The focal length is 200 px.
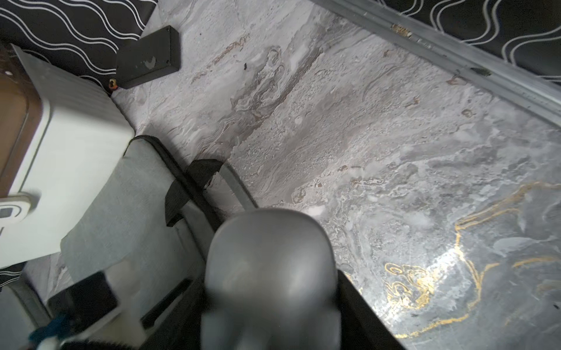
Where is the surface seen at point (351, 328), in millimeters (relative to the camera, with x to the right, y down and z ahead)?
(29, 54, 74)

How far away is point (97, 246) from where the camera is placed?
1.157 feet

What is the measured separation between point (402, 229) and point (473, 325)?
3.88 inches

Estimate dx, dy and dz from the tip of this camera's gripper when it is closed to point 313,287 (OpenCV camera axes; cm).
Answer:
(1.3, -1.1, -2.3)

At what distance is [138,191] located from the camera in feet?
1.09

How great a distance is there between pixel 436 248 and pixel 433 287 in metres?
0.04

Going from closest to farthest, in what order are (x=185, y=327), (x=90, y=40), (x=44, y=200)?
(x=185, y=327)
(x=44, y=200)
(x=90, y=40)

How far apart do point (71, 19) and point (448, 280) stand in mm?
687

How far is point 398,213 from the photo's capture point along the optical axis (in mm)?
216

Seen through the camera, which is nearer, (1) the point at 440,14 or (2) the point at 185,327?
(2) the point at 185,327

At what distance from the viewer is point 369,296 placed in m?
0.22

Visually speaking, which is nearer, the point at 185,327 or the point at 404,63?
the point at 185,327

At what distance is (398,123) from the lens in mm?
222

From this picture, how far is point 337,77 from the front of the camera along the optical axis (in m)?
0.25

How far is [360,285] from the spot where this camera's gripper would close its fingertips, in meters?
0.18

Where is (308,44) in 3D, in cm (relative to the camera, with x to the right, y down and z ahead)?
(4.5, -16.5, 26.9)

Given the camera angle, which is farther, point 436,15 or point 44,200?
point 44,200

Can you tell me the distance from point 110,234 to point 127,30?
1.246 ft

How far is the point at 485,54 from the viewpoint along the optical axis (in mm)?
198

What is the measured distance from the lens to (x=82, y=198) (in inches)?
14.53

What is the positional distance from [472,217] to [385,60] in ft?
0.60

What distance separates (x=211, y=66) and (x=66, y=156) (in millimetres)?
270

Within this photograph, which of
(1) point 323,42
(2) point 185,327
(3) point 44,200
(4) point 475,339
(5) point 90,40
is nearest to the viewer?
(2) point 185,327

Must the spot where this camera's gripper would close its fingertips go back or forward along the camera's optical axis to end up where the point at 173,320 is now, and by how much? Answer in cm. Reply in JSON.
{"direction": "back", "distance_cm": 2.9}

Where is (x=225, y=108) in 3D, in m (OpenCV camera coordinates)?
(-0.078, -0.096, 0.310)

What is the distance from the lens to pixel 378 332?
0.06m

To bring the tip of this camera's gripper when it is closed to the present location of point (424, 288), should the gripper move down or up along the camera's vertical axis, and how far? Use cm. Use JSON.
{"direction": "down", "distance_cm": 6.2}
